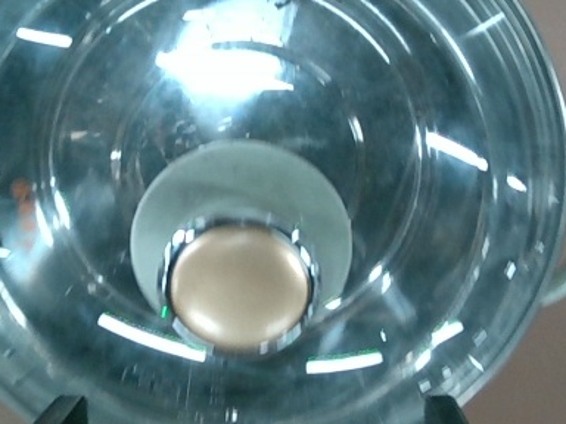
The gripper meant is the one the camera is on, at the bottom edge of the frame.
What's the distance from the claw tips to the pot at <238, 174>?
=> 67mm
